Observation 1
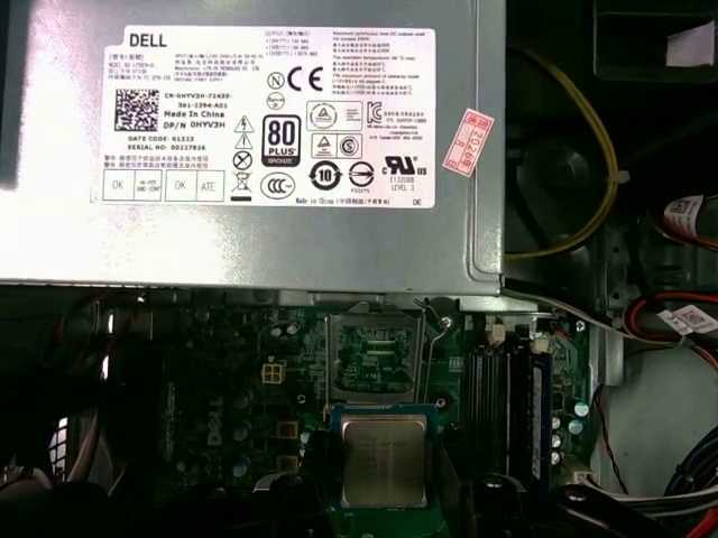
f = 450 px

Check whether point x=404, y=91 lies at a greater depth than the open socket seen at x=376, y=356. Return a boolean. False
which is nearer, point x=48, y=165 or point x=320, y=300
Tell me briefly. Looks like point x=48, y=165.
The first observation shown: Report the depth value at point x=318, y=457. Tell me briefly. It's roughly 13.3 cm from the lens.
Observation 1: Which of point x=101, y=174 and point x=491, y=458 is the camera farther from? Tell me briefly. Point x=491, y=458 is further.
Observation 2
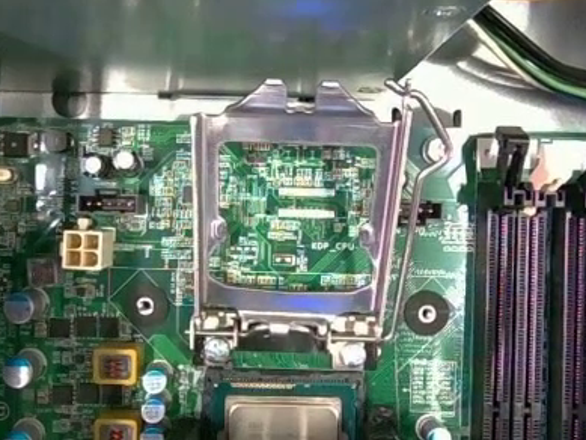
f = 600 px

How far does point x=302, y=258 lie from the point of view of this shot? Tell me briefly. It's roughly 16.1 cm from the lens.
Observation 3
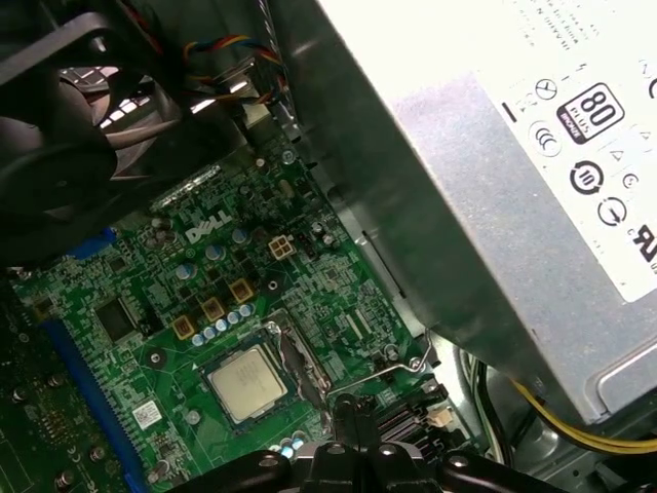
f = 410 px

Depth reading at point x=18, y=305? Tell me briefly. Roughly 20.4 cm from the viewpoint.
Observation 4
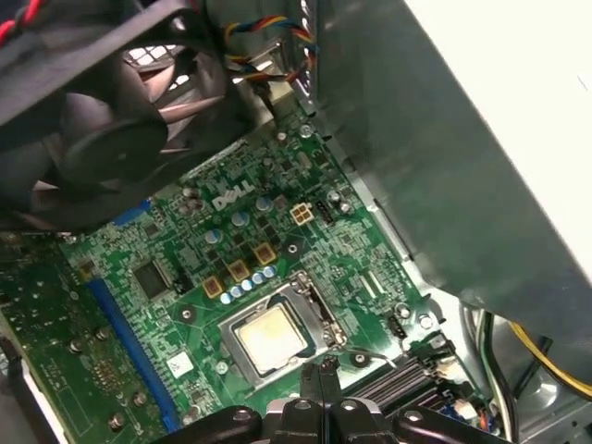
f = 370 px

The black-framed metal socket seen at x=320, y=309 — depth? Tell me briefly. I'd estimate 21.3 cm.
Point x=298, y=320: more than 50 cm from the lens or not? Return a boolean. False
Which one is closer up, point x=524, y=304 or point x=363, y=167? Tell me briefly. Point x=524, y=304 is the nearer one.
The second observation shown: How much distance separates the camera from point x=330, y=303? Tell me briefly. About 15.6 cm from the camera.
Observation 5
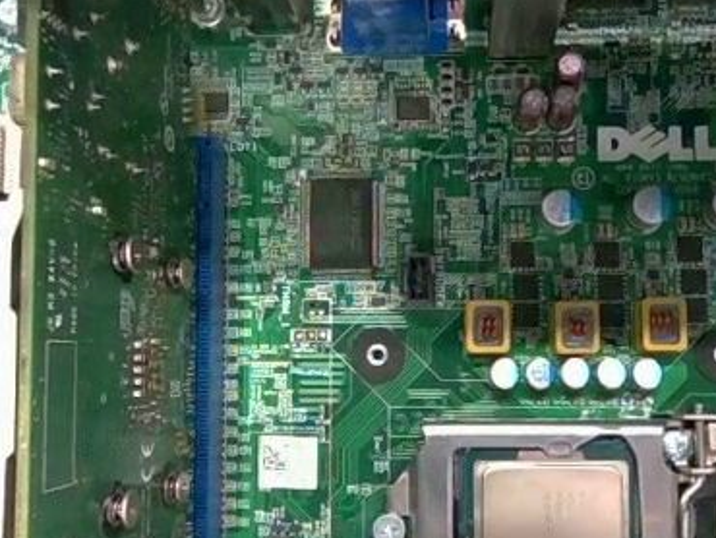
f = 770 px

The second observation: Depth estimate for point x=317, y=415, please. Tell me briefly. Point x=317, y=415 sits about 15.6 cm away.
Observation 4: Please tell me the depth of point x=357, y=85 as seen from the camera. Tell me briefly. 13.7 cm.
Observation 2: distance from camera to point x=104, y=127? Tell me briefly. Estimated at 15.8 cm.
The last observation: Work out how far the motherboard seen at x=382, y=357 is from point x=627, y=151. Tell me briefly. Around 7.0 cm, point to point.
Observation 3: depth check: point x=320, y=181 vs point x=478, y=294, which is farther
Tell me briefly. Probably point x=320, y=181.
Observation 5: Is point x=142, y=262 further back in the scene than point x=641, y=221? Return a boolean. False
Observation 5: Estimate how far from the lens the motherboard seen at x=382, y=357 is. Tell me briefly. 16.8 cm from the camera.
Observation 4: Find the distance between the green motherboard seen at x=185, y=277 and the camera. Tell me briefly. 22.1 cm from the camera.
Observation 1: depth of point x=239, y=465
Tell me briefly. The depth is 23.7 cm.
